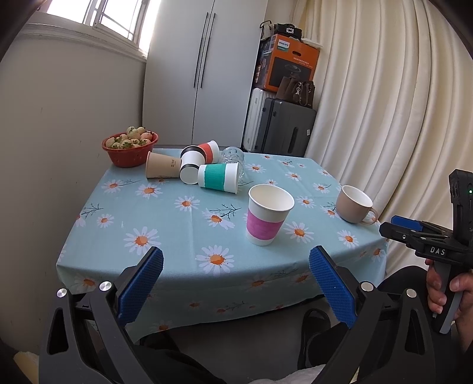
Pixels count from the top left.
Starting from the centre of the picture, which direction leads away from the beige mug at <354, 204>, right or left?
Left.
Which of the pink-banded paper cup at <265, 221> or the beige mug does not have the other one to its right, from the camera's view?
The beige mug.
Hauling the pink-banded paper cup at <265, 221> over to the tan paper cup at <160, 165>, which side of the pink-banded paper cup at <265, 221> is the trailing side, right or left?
Right.
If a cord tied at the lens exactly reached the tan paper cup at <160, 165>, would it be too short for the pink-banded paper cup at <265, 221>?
No.
